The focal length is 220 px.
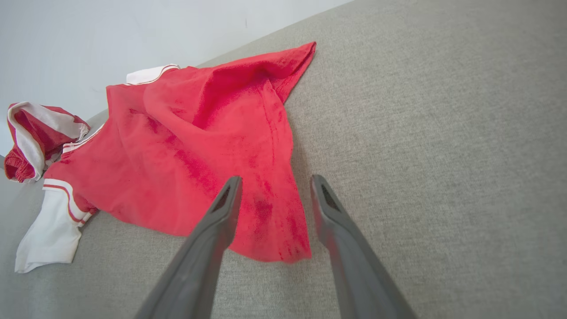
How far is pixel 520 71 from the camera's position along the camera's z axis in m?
0.14

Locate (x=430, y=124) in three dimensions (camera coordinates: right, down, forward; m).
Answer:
(0.102, -0.024, 0.148)

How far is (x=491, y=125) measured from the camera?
0.13 meters

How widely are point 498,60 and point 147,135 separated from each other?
12.68 inches

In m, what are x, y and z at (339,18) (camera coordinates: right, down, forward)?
(0.081, -0.198, 0.303)

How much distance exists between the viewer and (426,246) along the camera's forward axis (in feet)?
0.36

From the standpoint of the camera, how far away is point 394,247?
4.51 inches

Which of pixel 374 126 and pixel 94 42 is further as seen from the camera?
pixel 94 42

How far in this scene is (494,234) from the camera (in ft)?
0.34

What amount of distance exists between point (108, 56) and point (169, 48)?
0.20 meters

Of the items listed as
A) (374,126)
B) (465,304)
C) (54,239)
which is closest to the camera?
(465,304)

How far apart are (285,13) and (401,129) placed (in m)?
0.51

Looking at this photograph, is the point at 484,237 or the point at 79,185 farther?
the point at 79,185

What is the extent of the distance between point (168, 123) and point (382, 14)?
0.28 m

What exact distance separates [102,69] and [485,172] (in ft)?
2.97

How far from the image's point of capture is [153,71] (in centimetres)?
41.1

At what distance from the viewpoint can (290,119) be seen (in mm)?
198

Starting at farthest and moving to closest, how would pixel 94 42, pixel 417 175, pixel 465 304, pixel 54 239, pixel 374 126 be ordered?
pixel 94 42
pixel 54 239
pixel 374 126
pixel 417 175
pixel 465 304

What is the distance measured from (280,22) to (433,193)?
0.56 meters

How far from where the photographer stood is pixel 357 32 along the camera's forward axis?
0.824 feet

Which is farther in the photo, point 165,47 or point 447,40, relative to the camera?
point 165,47

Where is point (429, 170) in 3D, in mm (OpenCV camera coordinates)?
(90, 7, 131)

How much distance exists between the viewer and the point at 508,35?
6.62 inches
